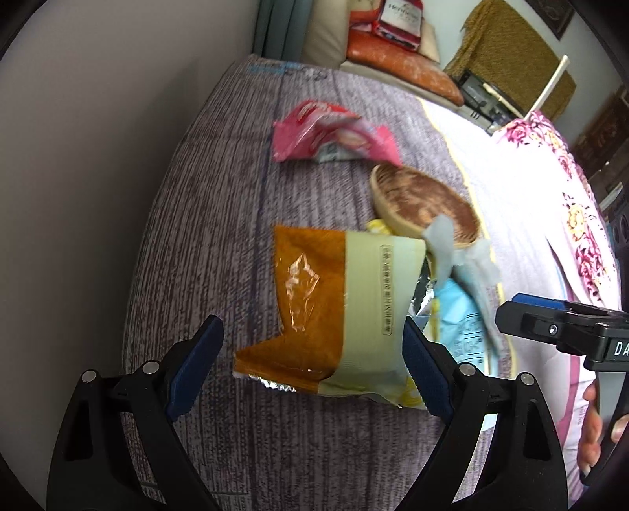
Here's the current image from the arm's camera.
**Question:** Would point 168,274 be more than 7 centimetres from the camera in this shot? (Y/N)
**Answer:** Y

**Question:** How far off is point 316,340 from whoever took this picture (centimeters)? Digits only.
**Answer:** 10.4

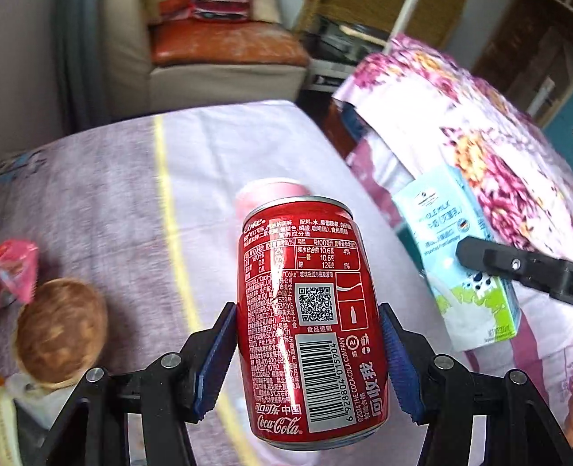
**Question:** Would point 195,206 be more than 69 centimetres from the camera in this shot? (Y/N)
**Answer:** N

**Question:** How far off is point 88,288 from whoever took this picture (centimeters)? Digits only.
**Answer:** 18.2

